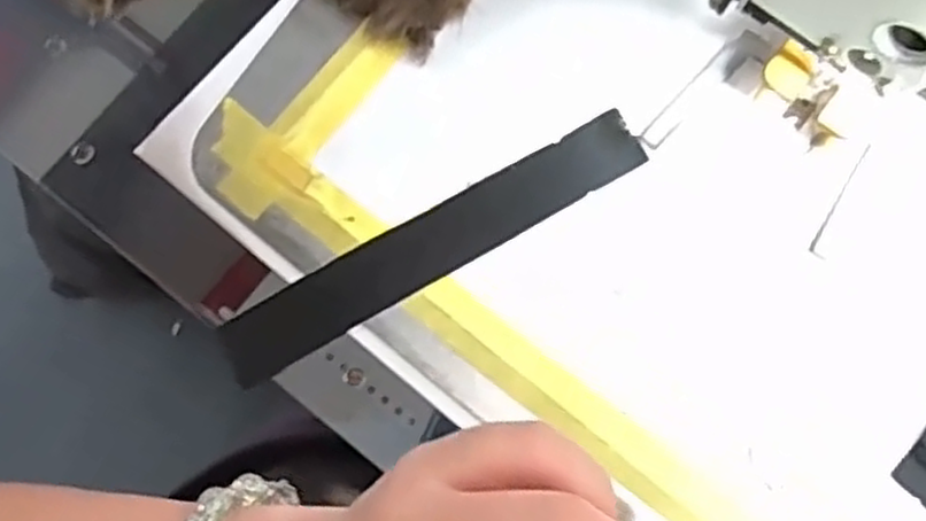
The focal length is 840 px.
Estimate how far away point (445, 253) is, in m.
0.36
